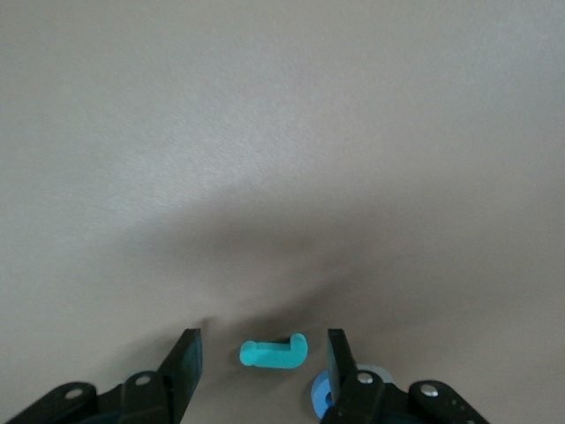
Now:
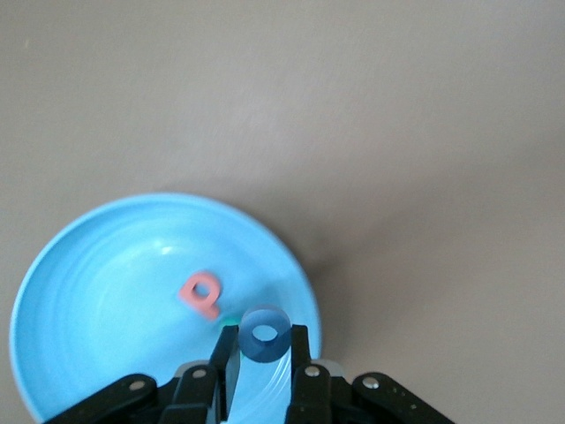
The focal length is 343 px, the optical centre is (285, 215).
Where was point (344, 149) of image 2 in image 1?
[46, 373]
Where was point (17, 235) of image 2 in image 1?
out of view
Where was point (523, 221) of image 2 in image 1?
out of view
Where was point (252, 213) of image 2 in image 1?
out of view
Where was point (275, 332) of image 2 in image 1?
moved
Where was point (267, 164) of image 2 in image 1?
out of view
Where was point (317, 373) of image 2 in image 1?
on the gripper
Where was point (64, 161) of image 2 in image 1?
out of view
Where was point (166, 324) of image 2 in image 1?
out of view
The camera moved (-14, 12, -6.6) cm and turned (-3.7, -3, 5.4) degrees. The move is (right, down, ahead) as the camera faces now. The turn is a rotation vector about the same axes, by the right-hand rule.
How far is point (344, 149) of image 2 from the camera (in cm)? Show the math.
Match in image 1: (46, 373)
Lens distortion: small
With the camera's turn undone = (46, 373) rotated by (3.7, 3, -5.4) degrees = (92, 362)
Shift in x = 92 - 344 = -252 px
Pixels from centre = 92 - 285 = -193 px
Depth = (focal length · move right - pixels from centre · move ahead) / shift = (343 · (-14) - (-193) · (-6.6)) / (-252) = (-4802 - 1273.8) / (-252) = -6075.8 / (-252) = 24.1 cm
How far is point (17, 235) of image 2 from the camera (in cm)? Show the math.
Match in image 1: out of view, so can't triangulate
Depth ≈ 23.1 cm
